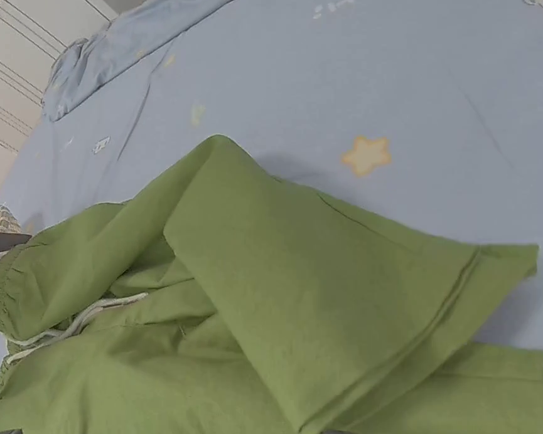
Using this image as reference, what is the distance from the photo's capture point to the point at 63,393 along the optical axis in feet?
0.57

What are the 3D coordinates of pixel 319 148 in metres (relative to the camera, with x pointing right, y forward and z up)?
(0.036, 0.254, 0.051)

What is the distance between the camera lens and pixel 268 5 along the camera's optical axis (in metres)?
0.45

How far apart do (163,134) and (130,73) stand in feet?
1.17

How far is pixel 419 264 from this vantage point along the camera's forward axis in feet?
0.53

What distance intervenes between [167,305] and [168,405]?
7.0 centimetres

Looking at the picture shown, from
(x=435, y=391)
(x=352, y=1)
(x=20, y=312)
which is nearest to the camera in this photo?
(x=435, y=391)

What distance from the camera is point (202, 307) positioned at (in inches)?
7.50

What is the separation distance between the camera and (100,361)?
0.17 meters

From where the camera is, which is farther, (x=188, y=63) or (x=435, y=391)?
(x=188, y=63)

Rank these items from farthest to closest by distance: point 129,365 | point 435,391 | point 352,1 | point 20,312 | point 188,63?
1. point 188,63
2. point 352,1
3. point 20,312
4. point 129,365
5. point 435,391

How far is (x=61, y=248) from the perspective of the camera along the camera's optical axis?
284mm

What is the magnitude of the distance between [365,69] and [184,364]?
26.6cm

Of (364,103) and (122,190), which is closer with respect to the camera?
(364,103)

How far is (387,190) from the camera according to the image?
20.8 centimetres

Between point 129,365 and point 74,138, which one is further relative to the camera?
point 74,138

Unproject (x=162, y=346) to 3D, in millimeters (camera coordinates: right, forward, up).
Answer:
(-66, 186, -81)

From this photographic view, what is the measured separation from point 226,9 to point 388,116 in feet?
1.44

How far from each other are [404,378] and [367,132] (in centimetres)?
17.0

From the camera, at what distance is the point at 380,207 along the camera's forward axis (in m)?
0.20

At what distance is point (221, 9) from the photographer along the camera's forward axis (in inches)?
21.85

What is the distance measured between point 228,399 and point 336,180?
0.15m

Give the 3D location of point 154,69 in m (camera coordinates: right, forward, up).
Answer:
(-0.197, 0.559, 0.278)
